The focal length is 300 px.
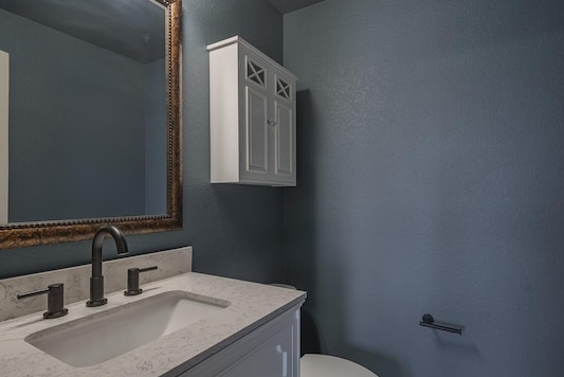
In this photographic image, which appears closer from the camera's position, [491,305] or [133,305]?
[133,305]

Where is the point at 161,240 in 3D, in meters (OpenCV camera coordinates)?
(-0.46, 0.20, 1.18)

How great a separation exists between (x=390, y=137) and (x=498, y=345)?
1083mm

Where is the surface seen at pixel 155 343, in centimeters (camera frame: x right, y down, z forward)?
(-26, 32, 63)

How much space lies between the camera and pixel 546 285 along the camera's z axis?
1.16m

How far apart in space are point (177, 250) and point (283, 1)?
59.6 inches

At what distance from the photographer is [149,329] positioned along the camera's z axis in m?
0.94

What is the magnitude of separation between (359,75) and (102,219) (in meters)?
1.38

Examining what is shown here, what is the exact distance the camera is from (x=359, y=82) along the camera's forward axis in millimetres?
1640

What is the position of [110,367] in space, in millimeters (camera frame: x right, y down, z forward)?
(-301, 318, 544)

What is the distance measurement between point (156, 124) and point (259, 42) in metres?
0.86

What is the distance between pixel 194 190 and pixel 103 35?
0.62 meters

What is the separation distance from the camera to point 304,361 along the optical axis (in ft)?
4.62

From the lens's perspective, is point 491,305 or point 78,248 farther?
point 491,305

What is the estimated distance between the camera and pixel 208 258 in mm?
1372

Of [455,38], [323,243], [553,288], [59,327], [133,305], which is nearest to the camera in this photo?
[59,327]

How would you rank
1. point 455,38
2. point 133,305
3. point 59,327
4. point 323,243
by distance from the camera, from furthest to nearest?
point 323,243
point 455,38
point 133,305
point 59,327

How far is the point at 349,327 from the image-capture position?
163cm

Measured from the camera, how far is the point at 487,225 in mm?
1283

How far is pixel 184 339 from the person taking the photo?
638 millimetres

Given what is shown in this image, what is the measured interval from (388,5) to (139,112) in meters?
1.33

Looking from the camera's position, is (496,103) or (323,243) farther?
(323,243)

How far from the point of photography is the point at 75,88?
38.9 inches
